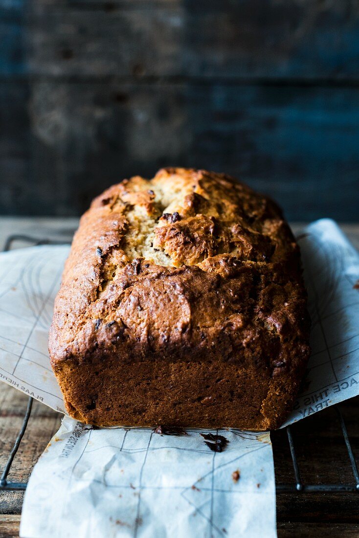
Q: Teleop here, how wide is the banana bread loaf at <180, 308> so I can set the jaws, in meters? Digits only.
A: 0.124
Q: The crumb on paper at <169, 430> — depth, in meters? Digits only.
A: 0.363
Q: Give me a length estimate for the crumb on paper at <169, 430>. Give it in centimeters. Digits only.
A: 1.7
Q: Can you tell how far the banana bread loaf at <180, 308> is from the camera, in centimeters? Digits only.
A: 35.1
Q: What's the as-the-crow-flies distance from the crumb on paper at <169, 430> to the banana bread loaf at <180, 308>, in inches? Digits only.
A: 2.4
